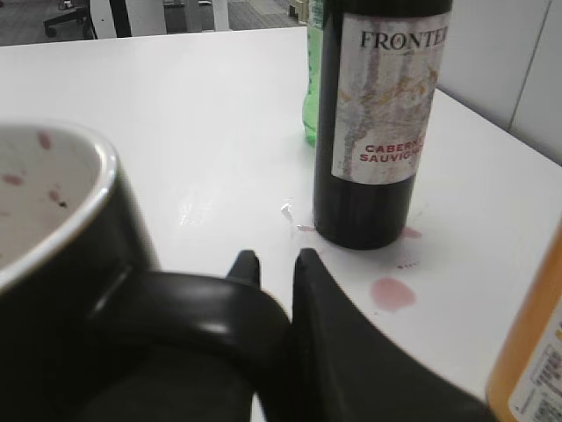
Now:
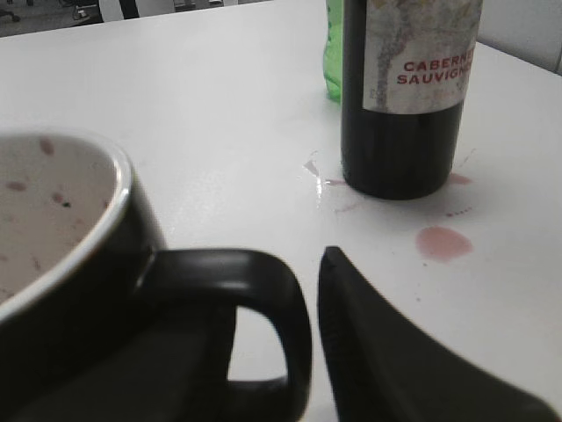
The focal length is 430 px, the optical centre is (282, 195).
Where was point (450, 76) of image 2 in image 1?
[403, 157]
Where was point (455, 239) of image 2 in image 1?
[402, 290]
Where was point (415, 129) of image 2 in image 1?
[374, 196]
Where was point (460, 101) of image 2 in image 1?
[412, 174]
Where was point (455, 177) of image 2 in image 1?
[408, 231]
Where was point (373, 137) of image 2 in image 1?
[339, 199]
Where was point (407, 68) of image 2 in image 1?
[368, 149]
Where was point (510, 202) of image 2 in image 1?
[451, 258]
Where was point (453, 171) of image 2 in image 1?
[407, 226]
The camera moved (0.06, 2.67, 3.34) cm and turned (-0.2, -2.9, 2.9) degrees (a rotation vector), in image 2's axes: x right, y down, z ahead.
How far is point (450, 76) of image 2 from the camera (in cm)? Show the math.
Same point in image 1: (403, 157)
Lens distortion: small
With the camera's turn undone = (403, 157) rotated by (0.2, 2.9, -2.9) degrees = (425, 148)
Shift in y = 148 - 76 = 72 px
Pixels from centre = 148 - 195 = -47 px
Depth = (focal length × move down - pixels from centre × move ahead) / shift = (430 × 2.67 - (-47) × 3.34) / 72 = (1148.1 - (-156.98)) / 72 = 1305.08 / 72 = 18.1 cm
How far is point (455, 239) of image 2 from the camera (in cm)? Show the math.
Same point in image 1: (402, 290)
Lens distortion: small
With the camera's turn undone = (402, 290) rotated by (0.2, 2.9, -2.9) degrees = (430, 283)
Shift in y = 283 - 239 = 44 px
Pixels from centre = 283 - 195 = 88 px
Depth = (focal length × move down - pixels from centre × move ahead) / shift = (430 × 2.67 - 88 × 3.34) / 44 = (1148.1 - 293.92) / 44 = 854.18 / 44 = 19.4 cm
